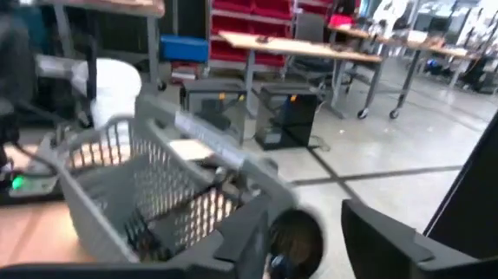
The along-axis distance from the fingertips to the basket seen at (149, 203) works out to twenty-one centimetres.
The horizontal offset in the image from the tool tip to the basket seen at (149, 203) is seventeen centimetres to the left.
